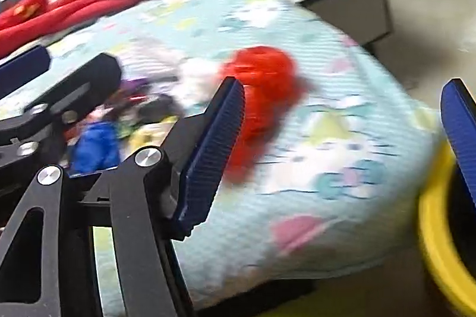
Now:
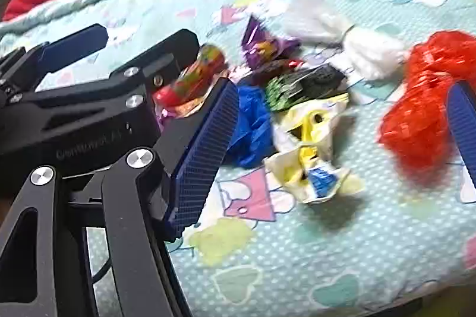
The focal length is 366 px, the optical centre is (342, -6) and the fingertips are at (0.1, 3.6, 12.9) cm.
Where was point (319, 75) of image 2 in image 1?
[150, 103]
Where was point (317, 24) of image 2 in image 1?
[156, 61]
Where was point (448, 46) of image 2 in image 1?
[248, 61]
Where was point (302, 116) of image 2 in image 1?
[139, 138]
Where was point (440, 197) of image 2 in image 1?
[243, 192]
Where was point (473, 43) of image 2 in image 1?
[270, 54]
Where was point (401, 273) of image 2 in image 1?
[222, 258]
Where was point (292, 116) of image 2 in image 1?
[134, 140]
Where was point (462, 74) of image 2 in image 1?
[258, 83]
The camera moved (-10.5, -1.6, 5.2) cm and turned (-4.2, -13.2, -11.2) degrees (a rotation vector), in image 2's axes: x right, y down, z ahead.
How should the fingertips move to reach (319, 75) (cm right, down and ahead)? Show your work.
Same point in image 1: (150, 103)
Lens distortion: too large to triangulate
Depth by eye ≈ 29.7 cm
Right of the camera = (x - centre x) × depth / focal length = (319 - 342) × 29.7 / 366 = -1.9 cm
Down from the camera = (y - centre y) × depth / focal length = (75 - (-6)) × 29.7 / 366 = 6.6 cm
Offset = (right, down, depth) - fingertips = (-1.9, 6.6, 29.7) - (0.1, 3.6, 12.9) = (-2.0, 3.0, 16.8) cm
If I closed now, would that point be between the fingertips? no
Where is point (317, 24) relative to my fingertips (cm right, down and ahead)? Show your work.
Same point in image 1: (156, 61)
Lens distortion: too large to triangulate
Depth by eye ≈ 37.7 cm
Right of the camera = (x - centre x) × depth / focal length = (317 - 342) × 37.7 / 366 = -2.6 cm
Down from the camera = (y - centre y) × depth / focal length = (24 - (-6)) × 37.7 / 366 = 3.1 cm
Offset = (right, down, depth) - fingertips = (-2.6, 3.1, 37.7) - (0.1, 3.6, 12.9) = (-2.7, -0.5, 24.8) cm
If I closed now, would that point be between the fingertips? no
